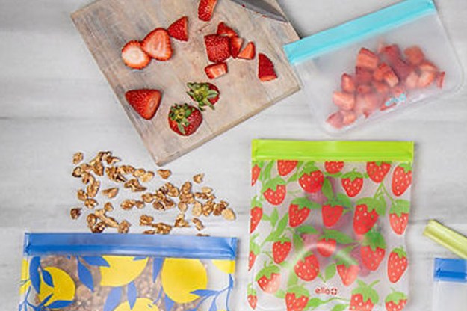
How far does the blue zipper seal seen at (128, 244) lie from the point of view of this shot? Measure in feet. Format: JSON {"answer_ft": 4.3}
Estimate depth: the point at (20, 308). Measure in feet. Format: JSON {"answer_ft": 4.3}
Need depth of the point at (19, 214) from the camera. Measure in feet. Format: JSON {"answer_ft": 4.4}
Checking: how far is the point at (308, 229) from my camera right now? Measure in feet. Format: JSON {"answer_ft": 4.3}
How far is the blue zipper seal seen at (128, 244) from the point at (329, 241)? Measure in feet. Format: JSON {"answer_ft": 0.8}
